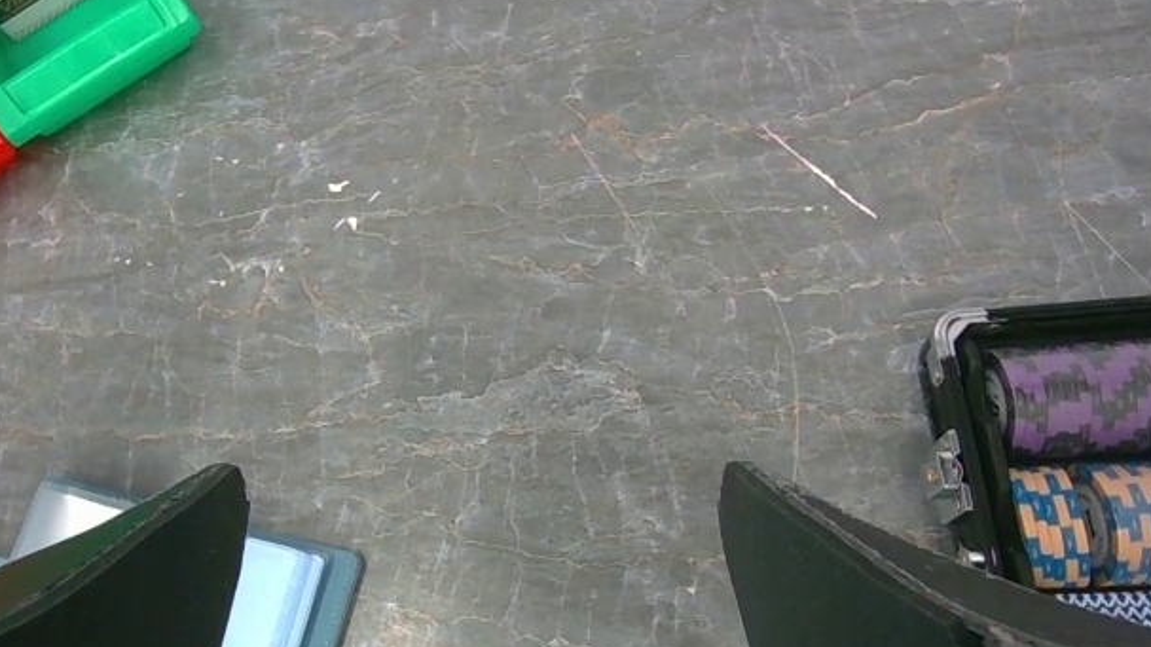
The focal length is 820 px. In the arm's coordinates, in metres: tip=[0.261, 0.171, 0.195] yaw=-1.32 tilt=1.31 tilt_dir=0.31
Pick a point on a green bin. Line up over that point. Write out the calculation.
Green bin: pixel (38, 80)
Where the gripper would land: (588, 622)
Error right in the image ~ -0.271 m
Error up in the image ~ 0.277 m
Image right, in the arm's axes = (cos(yaw), sin(yaw)) = (cos(-1.32), sin(-1.32)) = (0.248, -0.969)
Image up, in the arm's axes = (-sin(yaw), cos(yaw)) = (0.969, 0.248)
Move = error right * image right + error up * image up = -0.271 * (0.248, -0.969) + 0.277 * (0.969, 0.248) = (0.201, 0.331) m
Goal = tip + move = (0.261, 0.171) + (0.201, 0.331) = (0.462, 0.502) m
Length of the move = sqrt(0.201**2 + 0.331**2) = 0.387 m
Lined up before moving (within 0.02 m)? 0.387 >= 0.02, so no
